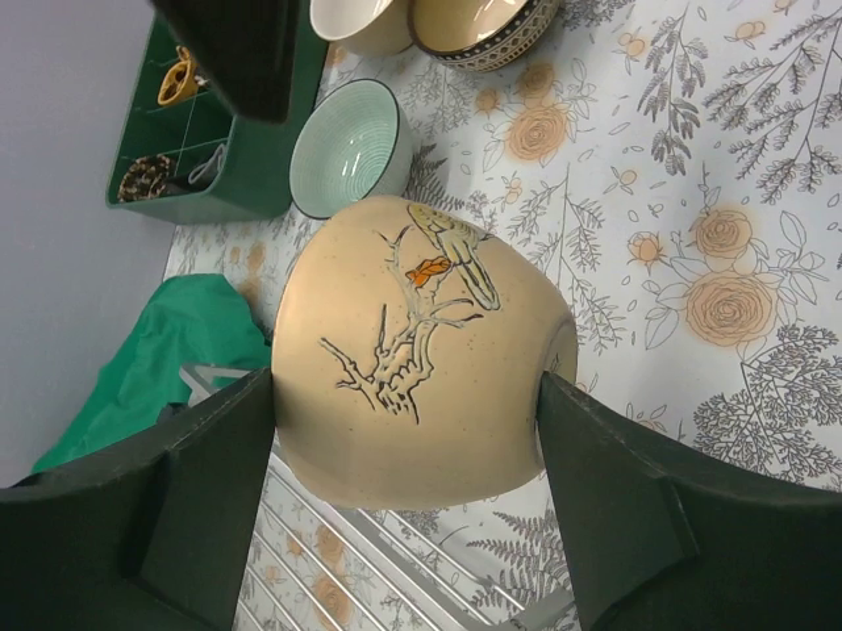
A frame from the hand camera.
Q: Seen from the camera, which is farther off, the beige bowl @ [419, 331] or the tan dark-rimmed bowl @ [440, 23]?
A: tan dark-rimmed bowl
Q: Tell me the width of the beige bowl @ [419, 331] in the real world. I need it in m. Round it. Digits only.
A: 0.07
